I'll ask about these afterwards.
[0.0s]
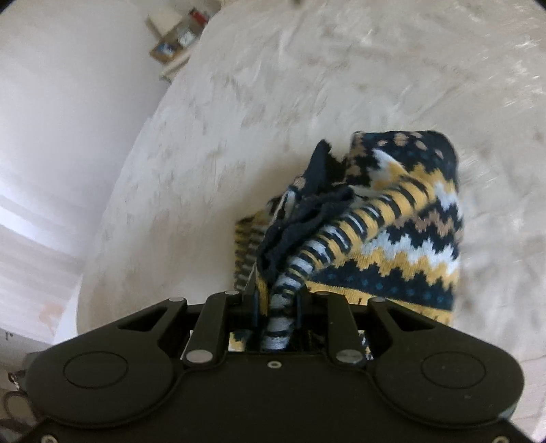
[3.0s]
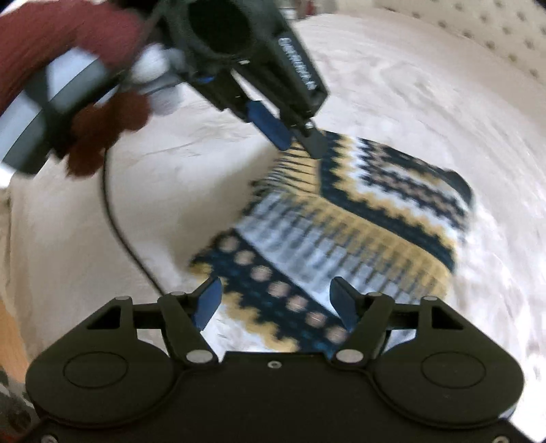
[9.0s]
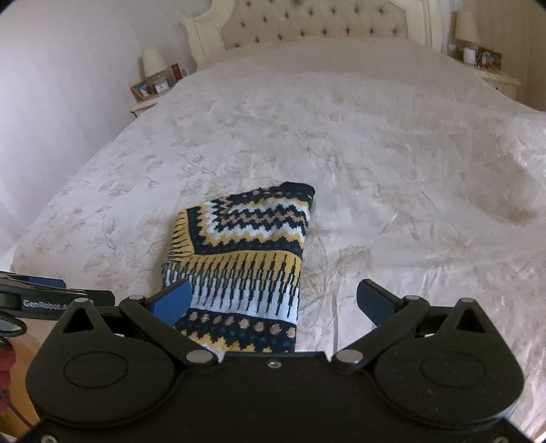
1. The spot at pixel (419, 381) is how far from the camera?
Around 0.043 meters.
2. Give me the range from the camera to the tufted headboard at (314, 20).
Around 1.200 meters.
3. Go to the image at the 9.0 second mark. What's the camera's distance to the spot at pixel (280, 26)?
Around 1.272 meters.
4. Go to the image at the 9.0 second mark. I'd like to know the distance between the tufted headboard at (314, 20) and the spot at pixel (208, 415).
Around 1.789 meters.
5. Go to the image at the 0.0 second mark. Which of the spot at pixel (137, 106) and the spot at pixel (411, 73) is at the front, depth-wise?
The spot at pixel (411, 73).
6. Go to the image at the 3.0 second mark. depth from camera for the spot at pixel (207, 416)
Around 0.037 meters.
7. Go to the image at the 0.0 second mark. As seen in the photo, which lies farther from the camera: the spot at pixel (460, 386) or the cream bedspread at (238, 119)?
The cream bedspread at (238, 119).
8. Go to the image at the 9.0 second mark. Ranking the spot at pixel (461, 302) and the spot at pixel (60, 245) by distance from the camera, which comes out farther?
The spot at pixel (60, 245).
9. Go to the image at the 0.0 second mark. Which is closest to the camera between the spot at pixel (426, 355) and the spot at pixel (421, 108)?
The spot at pixel (426, 355).
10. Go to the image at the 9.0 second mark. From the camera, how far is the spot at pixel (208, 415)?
Around 0.038 meters.
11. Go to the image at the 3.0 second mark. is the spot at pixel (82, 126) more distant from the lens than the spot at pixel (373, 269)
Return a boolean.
False
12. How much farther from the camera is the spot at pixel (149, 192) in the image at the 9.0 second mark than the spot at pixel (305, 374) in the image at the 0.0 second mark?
0.471 meters.
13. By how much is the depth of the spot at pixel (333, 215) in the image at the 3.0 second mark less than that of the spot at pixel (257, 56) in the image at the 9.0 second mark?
1.018 meters.
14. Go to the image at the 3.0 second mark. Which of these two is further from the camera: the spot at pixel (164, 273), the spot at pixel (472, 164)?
The spot at pixel (472, 164).
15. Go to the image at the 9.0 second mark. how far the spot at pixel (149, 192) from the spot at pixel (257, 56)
Around 1.144 meters.
